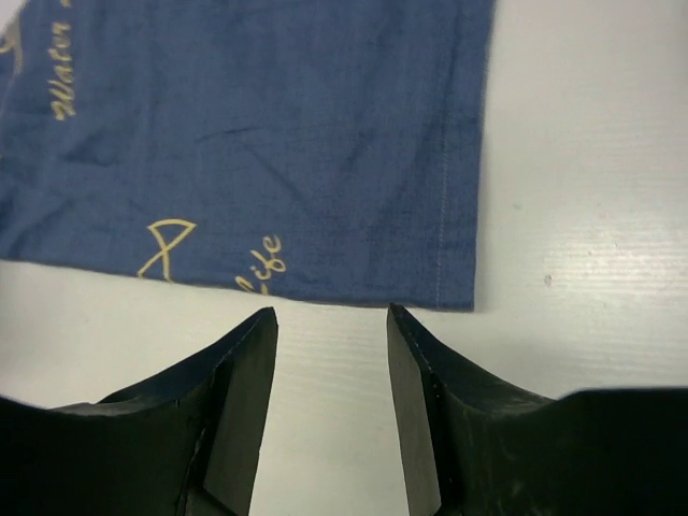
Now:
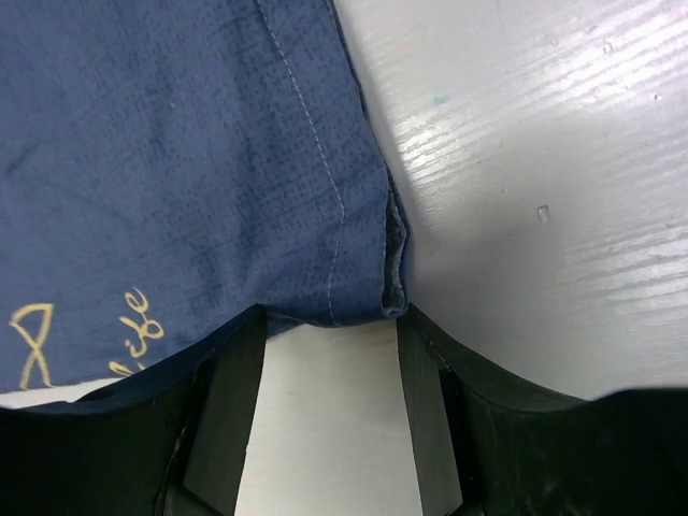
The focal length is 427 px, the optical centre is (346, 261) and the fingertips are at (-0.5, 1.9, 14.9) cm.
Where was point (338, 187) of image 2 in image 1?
[444, 225]
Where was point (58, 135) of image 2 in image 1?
[282, 129]
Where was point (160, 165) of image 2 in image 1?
[345, 172]
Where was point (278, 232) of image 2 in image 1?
[392, 237]
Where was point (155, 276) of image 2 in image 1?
[296, 233]
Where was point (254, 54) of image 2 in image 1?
[431, 144]
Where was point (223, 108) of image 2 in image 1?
[401, 160]
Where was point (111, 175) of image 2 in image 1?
[305, 164]
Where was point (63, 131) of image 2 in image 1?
[287, 129]
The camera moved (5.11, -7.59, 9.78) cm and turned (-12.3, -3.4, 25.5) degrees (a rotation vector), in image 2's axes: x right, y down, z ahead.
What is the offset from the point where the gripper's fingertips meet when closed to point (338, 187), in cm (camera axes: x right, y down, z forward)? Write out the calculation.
Same point in image 1: (444, 225)
Lens distortion: small
Corrected for the turn = (444, 225) rotated by (12.3, 3.4, -25.5) degrees = (428, 83)
Parallax in y = 83 - 187 = -104 px
Pixels from centre = 83 - 261 = -178 px
Depth = (focal length * move down - pixels from centre * move ahead) / parallax = (427 * (-7.59) - (-178) * 9.78) / (-104) = (-3240.93 - (-1740.84)) / (-104) = -1500.09 / (-104) = 14.4 cm
Right of the camera = (x - centre x) * depth / focal length = (338 - 346) * 14.4 / 427 = -0.3 cm
Down from the camera = (y - centre y) * depth / focal length = (187 - 261) * 14.4 / 427 = -2.5 cm
From the fingertips = (right, down, depth) - fingertips = (-0.3, -2.5, 14.4) - (-0.5, 1.9, 14.9) = (0.2, -4.4, -0.5) cm
Between the fingers? no
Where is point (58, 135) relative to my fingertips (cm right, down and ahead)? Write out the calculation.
Same point in image 1: (282, 129)
Lens distortion: small
Corrected for the turn = (282, 129) rotated by (12.3, 3.4, -25.5) degrees = (227, 65)
Parallax in x = 227 - 58 = 169 px
Pixels from centre = 227 - 346 = -119 px
Depth = (focal length * move right - pixels from centre * move ahead) / parallax = (427 * 5.11 - (-119) * 9.78) / 169 = (2181.97 - (-1163.82)) / 169 = 3345.79 / 169 = 19.8 cm
Right of the camera: about -13.6 cm
Down from the camera: about -5.9 cm
From the fingertips = (right, down, depth) - fingertips = (-13.6, -5.9, 19.8) - (-0.5, 1.9, 14.9) = (-13.1, -7.8, 4.9) cm
Between the fingers? no
